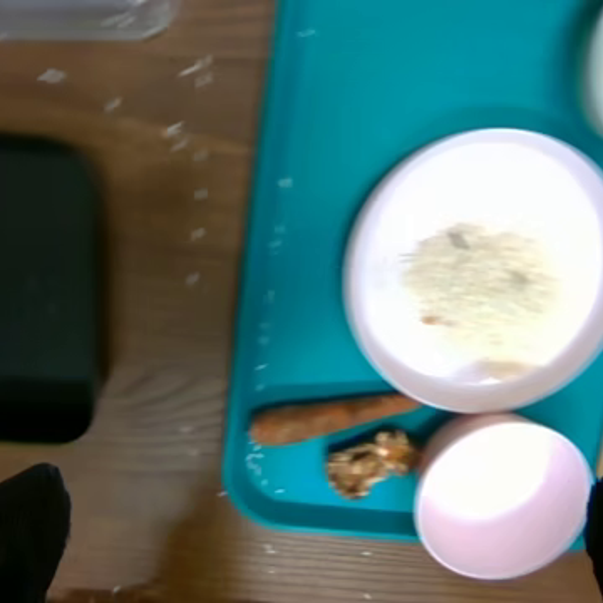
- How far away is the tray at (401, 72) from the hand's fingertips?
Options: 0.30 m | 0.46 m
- 0.30 m
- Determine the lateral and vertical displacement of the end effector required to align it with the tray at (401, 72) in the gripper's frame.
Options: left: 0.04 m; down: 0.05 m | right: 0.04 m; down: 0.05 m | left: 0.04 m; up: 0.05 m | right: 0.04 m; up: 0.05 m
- right: 0.04 m; up: 0.05 m
